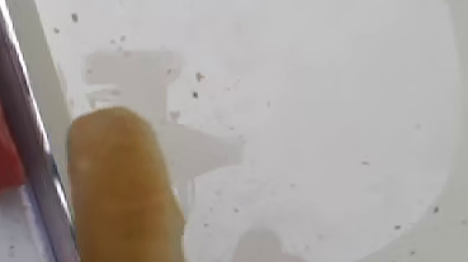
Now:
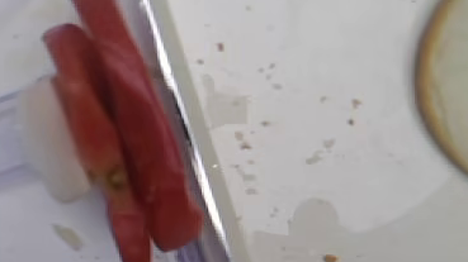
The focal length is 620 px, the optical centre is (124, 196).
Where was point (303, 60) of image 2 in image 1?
[151, 34]
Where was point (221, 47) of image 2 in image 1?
[75, 18]
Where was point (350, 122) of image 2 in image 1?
[194, 94]
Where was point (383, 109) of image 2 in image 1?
[226, 84]
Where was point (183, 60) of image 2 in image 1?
[38, 27]
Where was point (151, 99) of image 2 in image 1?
out of view
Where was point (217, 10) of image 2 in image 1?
out of view
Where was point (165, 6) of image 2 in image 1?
out of view
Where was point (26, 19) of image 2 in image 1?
out of view
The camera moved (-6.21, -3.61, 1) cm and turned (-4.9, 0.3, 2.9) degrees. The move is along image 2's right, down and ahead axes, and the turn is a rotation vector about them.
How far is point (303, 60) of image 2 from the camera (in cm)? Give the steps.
In image 1: (151, 34)
Lens distortion: small
With the camera's turn undone = (151, 34) rotated by (4.9, -0.3, -2.9) degrees = (139, -25)
Parallax in x = 139 − 303 = -164 px
Pixels from centre = 139 − 124 = 15 px
Depth = (focal length × move right − pixels from centre × move ahead) / parallax = (620 × (-6.21) − 15 × 1) / (-164) = (-3850.2 − 15) / (-164) = -3865.2 / (-164) = 23.6 cm
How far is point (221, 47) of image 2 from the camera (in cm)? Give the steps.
In image 1: (75, 18)
Lens distortion: small
With the camera's turn undone = (75, 18) rotated by (4.9, -0.3, -2.9) degrees = (60, -38)
Parallax in x = 60 − 221 = -161 px
Pixels from centre = 60 − 124 = -64 px
Depth = (focal length × move right − pixels from centre × move ahead) / parallax = (620 × (-6.21) − (-64) × 1) / (-161) = (-3850.2 − (-64)) / (-161) = -3786.2 / (-161) = 23.5 cm
